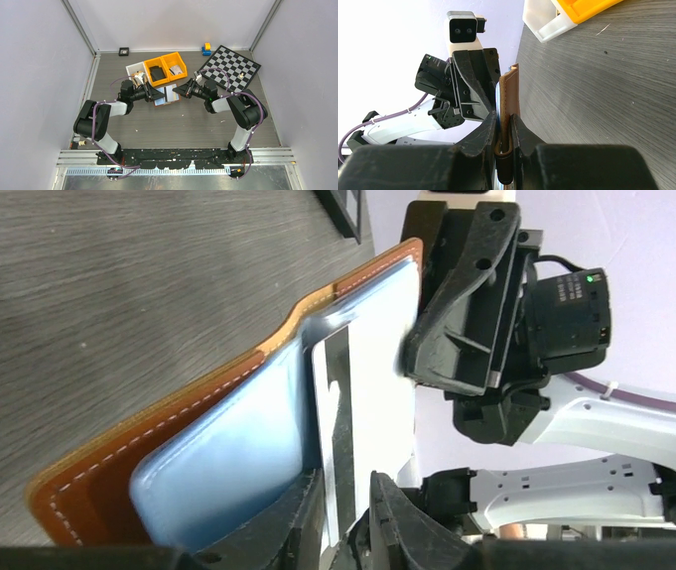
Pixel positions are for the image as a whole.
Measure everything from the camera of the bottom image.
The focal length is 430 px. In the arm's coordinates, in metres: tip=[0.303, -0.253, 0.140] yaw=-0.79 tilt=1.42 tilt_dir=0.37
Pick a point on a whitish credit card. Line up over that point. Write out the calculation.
Whitish credit card: at (338, 401)
Going straight down, the gripper lands at: (342, 474)
Error right in the picture: about -0.018 m
Error up in the picture: about 0.020 m
Picture right, in the arm's axes = (cos(yaw), sin(yaw)) = (cos(-0.79), sin(-0.79)) = (0.704, -0.710)
Picture up, in the arm's axes = (-sin(yaw), cos(yaw)) = (0.710, 0.704)
Move = error right * picture right + error up * picture up = -0.018 * (0.704, -0.710) + 0.020 * (0.710, 0.704) = (0.002, 0.027) m
Target = tip + move = (0.303, -0.253) + (0.002, 0.027) = (0.305, -0.226) m
Distance to move = sqrt(0.002^2 + 0.027^2) = 0.027 m
Already lined up (within 0.02 m)? 0.027 >= 0.02, so no
